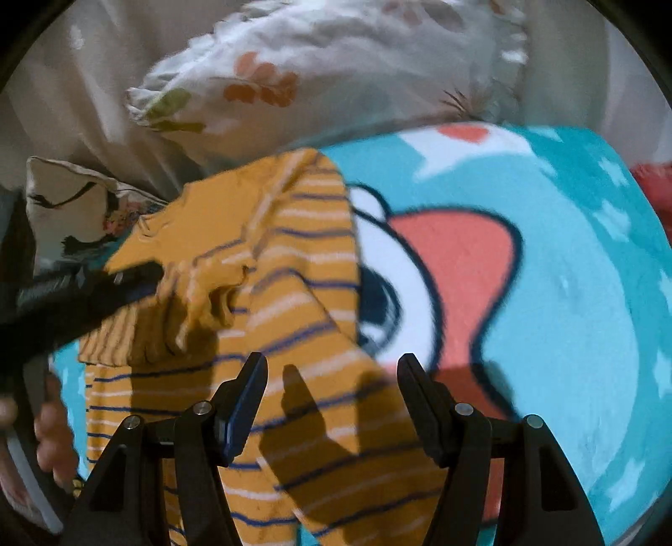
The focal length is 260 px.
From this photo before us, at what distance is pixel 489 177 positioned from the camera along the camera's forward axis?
7.53 inches

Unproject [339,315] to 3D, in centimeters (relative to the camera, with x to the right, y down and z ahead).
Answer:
(0.4, 1.7, 16.2)

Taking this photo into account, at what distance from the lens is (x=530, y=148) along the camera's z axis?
191 millimetres

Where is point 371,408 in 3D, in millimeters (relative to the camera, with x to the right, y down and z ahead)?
(21, 64, 127)

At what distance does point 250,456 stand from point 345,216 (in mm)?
188

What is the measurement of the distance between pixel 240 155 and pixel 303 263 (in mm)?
221

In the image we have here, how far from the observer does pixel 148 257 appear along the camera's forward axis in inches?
11.71

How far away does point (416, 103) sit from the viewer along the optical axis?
21.7 centimetres

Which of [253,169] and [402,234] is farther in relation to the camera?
[253,169]

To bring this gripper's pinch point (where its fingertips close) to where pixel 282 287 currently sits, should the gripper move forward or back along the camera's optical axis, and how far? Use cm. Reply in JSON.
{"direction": "forward", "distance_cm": 2.3}

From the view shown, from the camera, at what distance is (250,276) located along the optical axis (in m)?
0.217

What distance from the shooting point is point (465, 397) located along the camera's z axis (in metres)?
0.136

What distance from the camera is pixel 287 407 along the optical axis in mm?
136

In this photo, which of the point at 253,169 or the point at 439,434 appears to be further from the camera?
the point at 253,169

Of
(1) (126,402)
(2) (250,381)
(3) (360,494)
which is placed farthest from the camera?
(1) (126,402)

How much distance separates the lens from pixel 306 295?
149 mm

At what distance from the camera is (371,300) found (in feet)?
0.605

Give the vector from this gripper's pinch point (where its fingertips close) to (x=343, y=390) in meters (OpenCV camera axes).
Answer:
(0.005, 0.018, 0.001)

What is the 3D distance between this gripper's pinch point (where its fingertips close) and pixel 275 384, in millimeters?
40

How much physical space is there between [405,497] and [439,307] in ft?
0.419

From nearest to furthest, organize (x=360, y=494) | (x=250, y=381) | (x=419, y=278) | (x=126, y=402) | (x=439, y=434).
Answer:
(x=439, y=434)
(x=250, y=381)
(x=360, y=494)
(x=419, y=278)
(x=126, y=402)

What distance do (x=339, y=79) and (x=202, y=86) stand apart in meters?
0.143

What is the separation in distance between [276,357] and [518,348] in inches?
6.09

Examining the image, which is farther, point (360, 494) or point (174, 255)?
point (174, 255)

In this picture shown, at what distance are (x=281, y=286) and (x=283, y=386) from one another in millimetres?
59

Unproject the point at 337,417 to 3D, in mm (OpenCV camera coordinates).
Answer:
(3, 71, 130)

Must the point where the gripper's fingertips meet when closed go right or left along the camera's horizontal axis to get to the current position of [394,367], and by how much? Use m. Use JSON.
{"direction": "right", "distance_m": 0.039}
